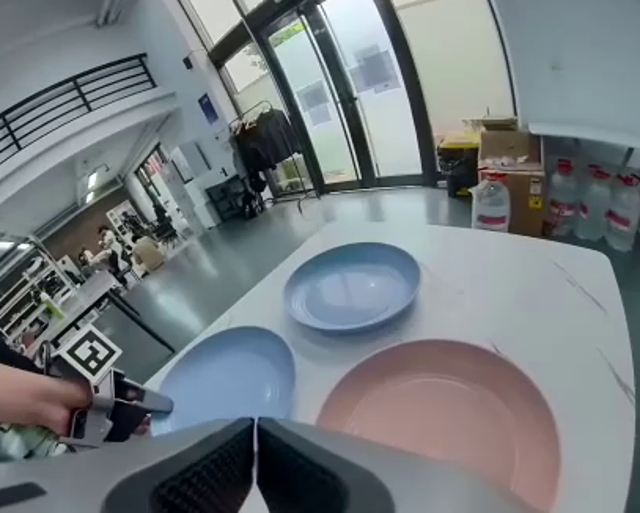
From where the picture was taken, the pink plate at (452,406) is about 0.2 metres away.
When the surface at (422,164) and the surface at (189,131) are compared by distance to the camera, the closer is the surface at (422,164).
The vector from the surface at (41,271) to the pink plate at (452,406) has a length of 4.6 metres.
